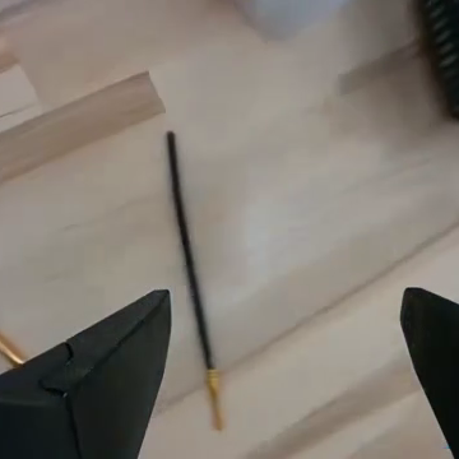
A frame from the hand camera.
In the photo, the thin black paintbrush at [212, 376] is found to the left of the gripper.
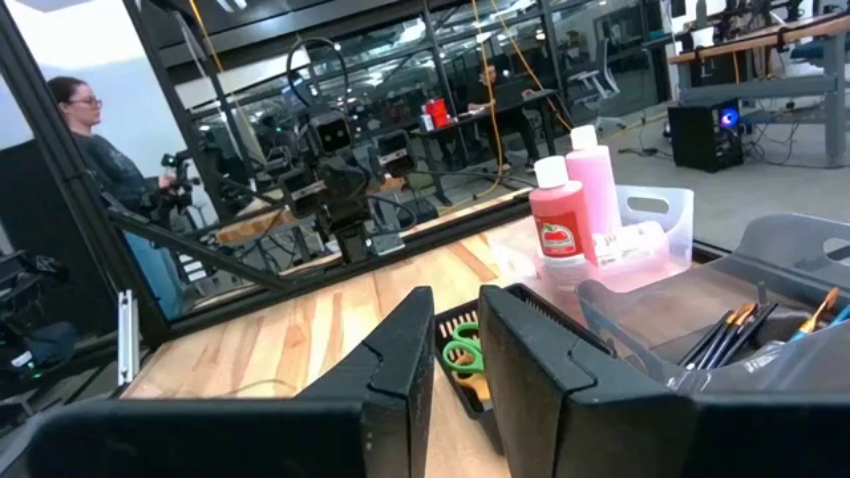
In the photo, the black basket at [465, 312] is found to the right of the gripper.
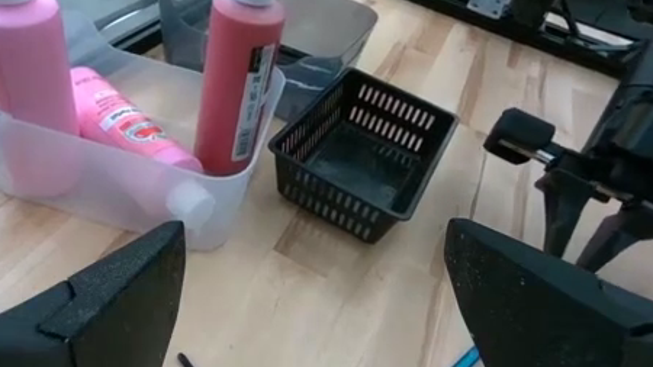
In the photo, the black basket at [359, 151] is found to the right of the gripper.
